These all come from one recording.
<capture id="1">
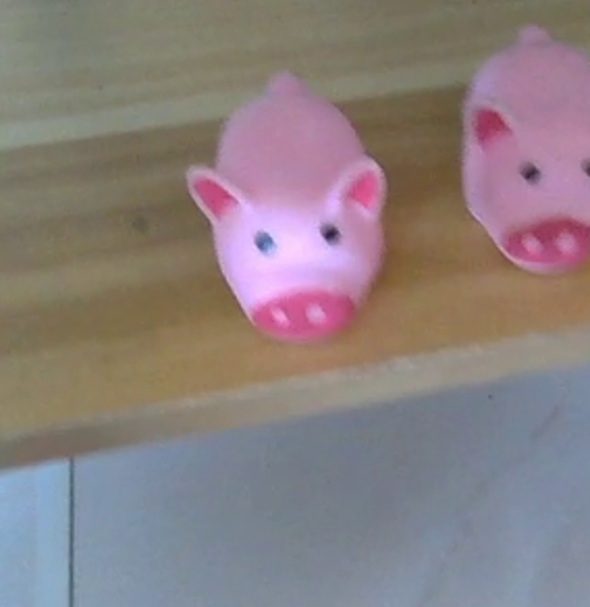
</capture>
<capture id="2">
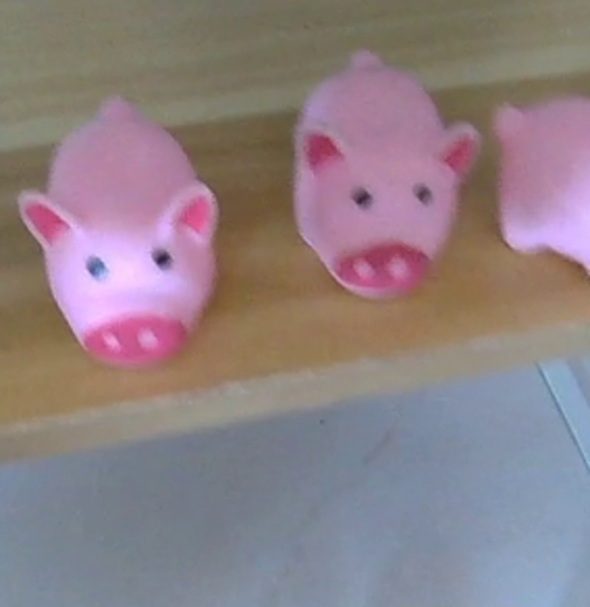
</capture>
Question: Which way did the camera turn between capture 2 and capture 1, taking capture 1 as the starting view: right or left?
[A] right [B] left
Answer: [A]

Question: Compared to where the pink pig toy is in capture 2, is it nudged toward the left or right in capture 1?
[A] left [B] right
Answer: [B]

